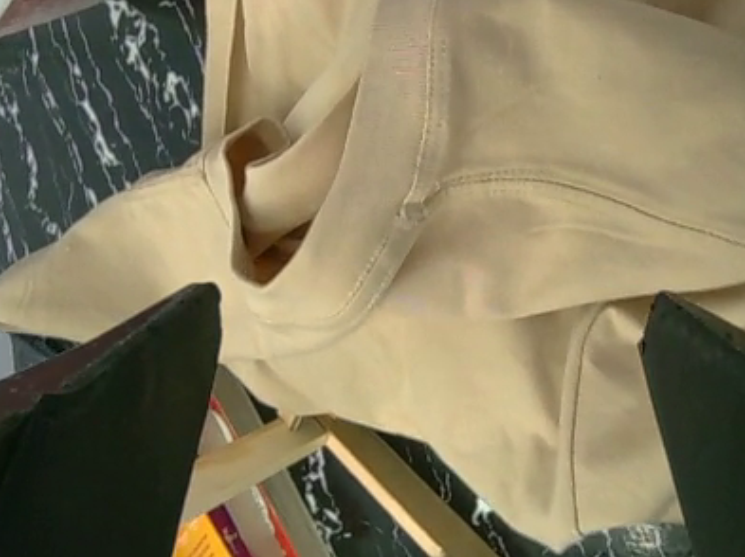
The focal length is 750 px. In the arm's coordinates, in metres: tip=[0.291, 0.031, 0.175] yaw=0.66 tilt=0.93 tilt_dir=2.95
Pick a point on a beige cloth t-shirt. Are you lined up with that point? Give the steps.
Beige cloth t-shirt: pixel (550, 59)
Spot straight below the gripper: (642, 216)
Gap right in the picture ≈ -0.026 m
Gap up in the picture ≈ 0.045 m
Picture right, in the arm's axes = (cos(yaw), sin(yaw)) = (cos(0.66), sin(0.66)) = (0.790, 0.613)
Picture up, in the arm's axes = (-sin(yaw), cos(yaw)) = (-0.613, 0.790)
Move = gap right × picture right + gap up × picture up = -0.026 × (0.790, 0.613) + 0.045 × (-0.613, 0.790) = (-0.048, 0.020) m
New position = tip + move = (0.291, 0.031) + (-0.048, 0.020) = (0.243, 0.051) m
Length of the move = √((-0.048)² + 0.020²) = 0.052 m
Lined up (within 0.02 m)? 0.052 ≥ 0.02, so no
